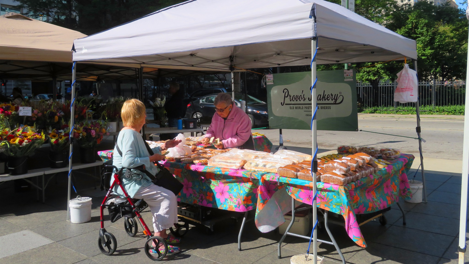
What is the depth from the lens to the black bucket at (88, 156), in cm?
604.3
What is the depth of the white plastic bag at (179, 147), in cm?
438.3
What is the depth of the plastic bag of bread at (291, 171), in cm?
329.1
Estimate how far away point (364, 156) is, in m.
3.65
